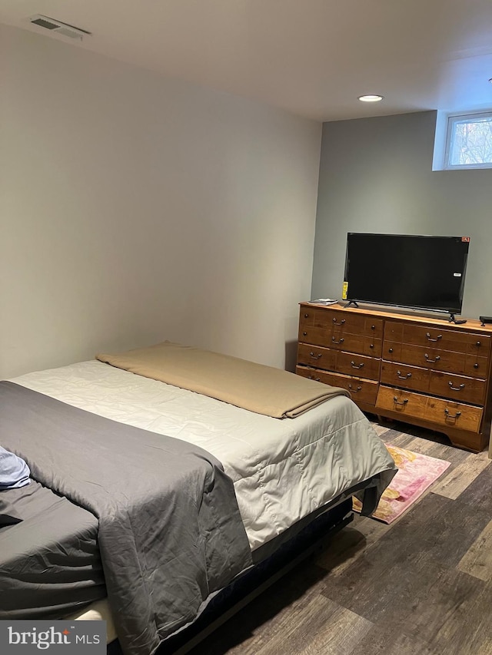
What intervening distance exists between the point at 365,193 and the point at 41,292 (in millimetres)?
2811

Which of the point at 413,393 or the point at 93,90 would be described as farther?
the point at 413,393

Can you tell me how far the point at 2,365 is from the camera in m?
2.92

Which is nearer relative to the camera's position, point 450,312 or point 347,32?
point 347,32

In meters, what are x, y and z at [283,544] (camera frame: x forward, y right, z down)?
(2.19, 0.15, 0.87)

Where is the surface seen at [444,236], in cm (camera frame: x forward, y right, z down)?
(402, 146, -66)

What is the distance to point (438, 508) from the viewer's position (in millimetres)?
3025

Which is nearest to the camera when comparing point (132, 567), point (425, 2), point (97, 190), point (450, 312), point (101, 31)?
point (132, 567)

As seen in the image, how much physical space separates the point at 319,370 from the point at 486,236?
1.61 m

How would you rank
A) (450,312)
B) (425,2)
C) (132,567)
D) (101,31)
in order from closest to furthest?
(132,567) → (425,2) → (101,31) → (450,312)

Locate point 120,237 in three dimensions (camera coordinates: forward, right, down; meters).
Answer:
(3.40, -0.78, -0.56)

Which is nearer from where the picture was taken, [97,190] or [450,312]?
[97,190]

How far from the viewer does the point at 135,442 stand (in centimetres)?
199

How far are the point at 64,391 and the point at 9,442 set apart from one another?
2.17ft

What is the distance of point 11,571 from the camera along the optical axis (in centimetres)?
131

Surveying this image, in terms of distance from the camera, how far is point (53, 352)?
313 cm

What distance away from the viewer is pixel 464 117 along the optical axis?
4.16 metres

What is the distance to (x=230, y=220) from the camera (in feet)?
13.5

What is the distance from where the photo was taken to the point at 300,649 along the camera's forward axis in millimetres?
1966

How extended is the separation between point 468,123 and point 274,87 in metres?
1.62

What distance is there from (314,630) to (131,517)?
3.17 feet

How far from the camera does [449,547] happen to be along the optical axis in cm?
265

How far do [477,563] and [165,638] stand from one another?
1.61 m
